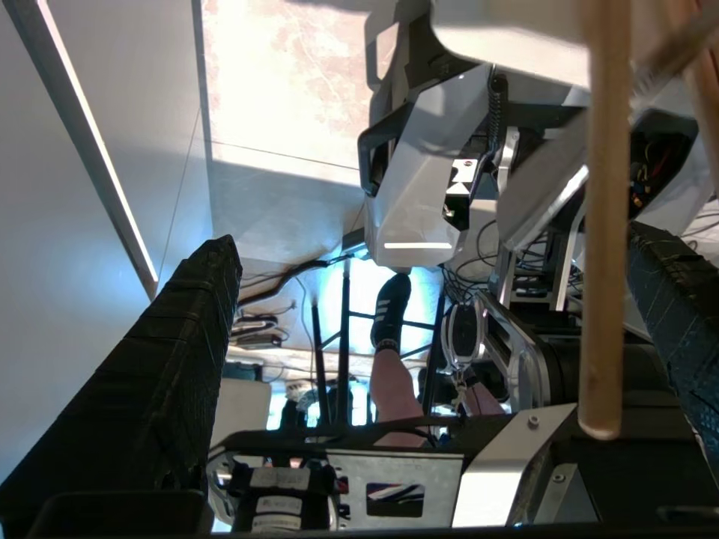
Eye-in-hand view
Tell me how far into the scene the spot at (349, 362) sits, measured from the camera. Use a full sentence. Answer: Looking through the camera, the spot at (349, 362) is about 1.929 m away.
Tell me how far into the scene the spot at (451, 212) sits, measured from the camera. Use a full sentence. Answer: Looking through the camera, the spot at (451, 212) is about 0.842 m away.
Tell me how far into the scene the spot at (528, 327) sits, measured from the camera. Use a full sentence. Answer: Looking through the camera, the spot at (528, 327) is about 0.631 m away.
